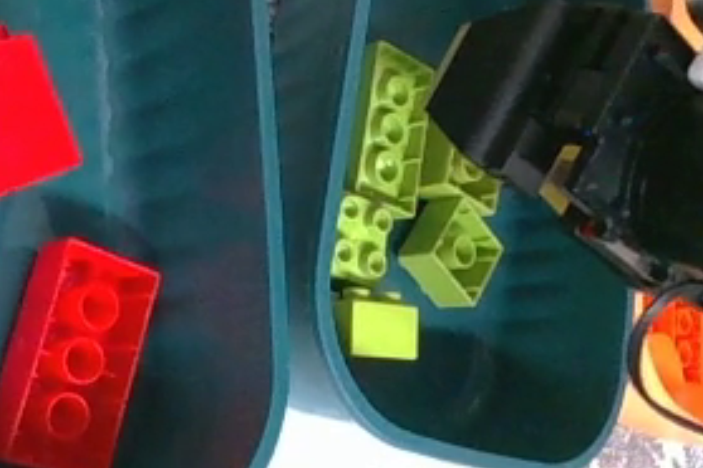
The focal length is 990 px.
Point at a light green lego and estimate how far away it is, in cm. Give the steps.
Position in the image: (452, 250)
Endpoints: (421, 286), (485, 222)
Size in pixels = √((485 - 421)² + (286 - 222)²) = 91 px
Real size ≈ 3.8 cm
Depth = focal length × real size / size in pixels = 990 × 3.8 / 91 = 41.3 cm
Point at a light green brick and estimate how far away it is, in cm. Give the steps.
Position in the image: (364, 222)
Endpoints: (356, 280), (369, 200)
Size in pixels = √((369 - 356)² + (280 - 200)²) = 81 px
Real size ≈ 3.0 cm
Depth = focal length × real size / size in pixels = 990 × 3.0 / 81 = 36.7 cm
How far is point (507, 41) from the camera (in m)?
0.324
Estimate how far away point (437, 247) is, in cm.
38.6
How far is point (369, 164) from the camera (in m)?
0.372
